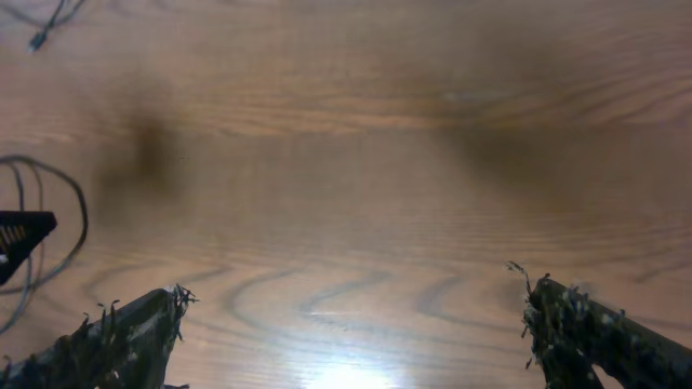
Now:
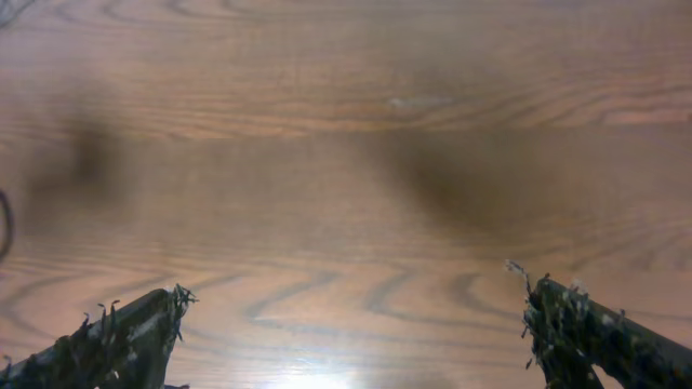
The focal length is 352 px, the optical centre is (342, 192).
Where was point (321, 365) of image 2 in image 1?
[372, 362]
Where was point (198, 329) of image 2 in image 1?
[255, 320]
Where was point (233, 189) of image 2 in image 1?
[284, 186]
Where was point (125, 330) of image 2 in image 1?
on the gripper
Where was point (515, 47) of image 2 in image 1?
[585, 32]
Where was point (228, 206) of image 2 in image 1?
[281, 203]
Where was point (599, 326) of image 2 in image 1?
on the gripper
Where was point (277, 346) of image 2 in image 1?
[329, 341]
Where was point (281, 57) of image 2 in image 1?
[330, 49]
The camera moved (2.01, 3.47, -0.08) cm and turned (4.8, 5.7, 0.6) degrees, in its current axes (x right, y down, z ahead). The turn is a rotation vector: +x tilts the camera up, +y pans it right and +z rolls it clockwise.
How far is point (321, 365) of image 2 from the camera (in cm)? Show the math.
Match in image 1: (372, 362)
Lens distortion: small
Corrected for the turn = (372, 362) rotated by (-4.8, -5.7, -0.6) degrees = (339, 399)
Shift in y = 399 - 365 = 34 px
Pixels from centre = 399 - 192 = 207 px
Depth = (focal length × move down - pixels from centre × move ahead) / shift = (352 × 3.47 - 207 × (-0.08)) / 34 = (1221.44 - (-16.56)) / 34 = 1238 / 34 = 36.4 cm
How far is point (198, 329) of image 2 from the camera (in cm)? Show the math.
Match in image 1: (255, 320)
Lens distortion: small
Corrected for the turn = (255, 320) rotated by (-4.8, -5.7, -0.6) degrees = (214, 360)
Shift in y = 360 - 329 = 31 px
Pixels from centre = 360 - 192 = 168 px
Depth = (focal length × move down - pixels from centre × move ahead) / shift = (352 × 3.47 - 168 × (-0.08)) / 31 = (1221.44 - (-13.44)) / 31 = 1234.88 / 31 = 39.8 cm
